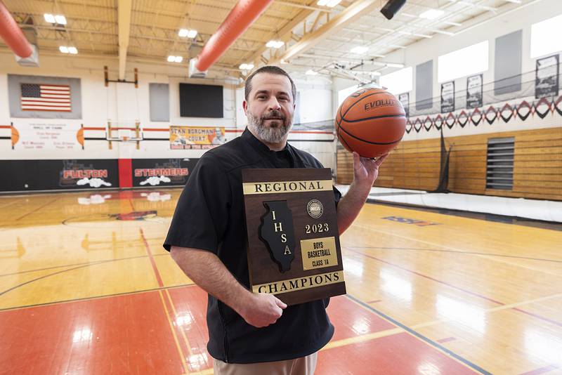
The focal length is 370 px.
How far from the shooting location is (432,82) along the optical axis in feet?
47.4

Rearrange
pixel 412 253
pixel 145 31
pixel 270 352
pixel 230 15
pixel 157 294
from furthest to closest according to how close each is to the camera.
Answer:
pixel 145 31
pixel 230 15
pixel 412 253
pixel 157 294
pixel 270 352

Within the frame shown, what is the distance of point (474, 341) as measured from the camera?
2650 millimetres

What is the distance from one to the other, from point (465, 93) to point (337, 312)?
12.3 metres

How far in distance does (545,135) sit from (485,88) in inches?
103

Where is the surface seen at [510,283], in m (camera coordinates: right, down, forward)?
(2.40, 1.00, 3.88)

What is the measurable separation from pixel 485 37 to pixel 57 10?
13901 mm

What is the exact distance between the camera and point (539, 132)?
1065cm

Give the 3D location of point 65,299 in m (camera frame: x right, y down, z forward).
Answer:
(-2.08, 1.08, 3.57)

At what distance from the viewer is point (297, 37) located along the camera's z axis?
551 inches

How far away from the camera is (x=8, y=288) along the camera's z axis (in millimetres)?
3906

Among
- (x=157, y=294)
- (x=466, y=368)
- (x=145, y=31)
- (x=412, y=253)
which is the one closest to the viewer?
(x=466, y=368)

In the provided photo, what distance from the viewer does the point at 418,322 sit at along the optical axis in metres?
2.97

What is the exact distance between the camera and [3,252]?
5.48m

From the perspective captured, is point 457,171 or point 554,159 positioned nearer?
point 554,159

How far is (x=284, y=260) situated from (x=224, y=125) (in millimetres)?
18408

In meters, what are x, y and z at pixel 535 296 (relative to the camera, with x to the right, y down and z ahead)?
(2.41, 1.03, 3.50)

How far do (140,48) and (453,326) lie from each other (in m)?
16.8

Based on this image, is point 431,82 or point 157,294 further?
point 431,82

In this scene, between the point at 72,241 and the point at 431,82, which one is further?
the point at 431,82

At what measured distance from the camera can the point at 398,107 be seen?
1.97 metres

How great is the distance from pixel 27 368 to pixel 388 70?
17.2 m

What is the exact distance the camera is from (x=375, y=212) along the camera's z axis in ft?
30.2
